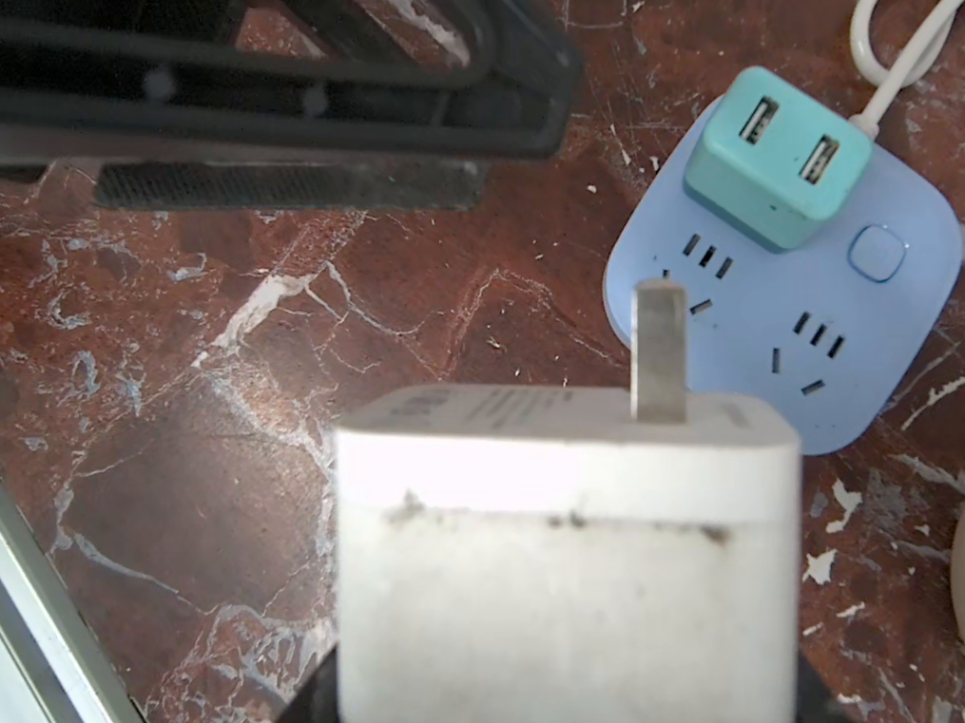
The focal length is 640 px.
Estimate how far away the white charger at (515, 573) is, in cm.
7.1
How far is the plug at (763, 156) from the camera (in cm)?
16.2
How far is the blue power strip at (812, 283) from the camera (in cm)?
20.2
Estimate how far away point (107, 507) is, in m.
0.241
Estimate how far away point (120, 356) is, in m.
0.248
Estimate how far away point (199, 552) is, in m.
0.237
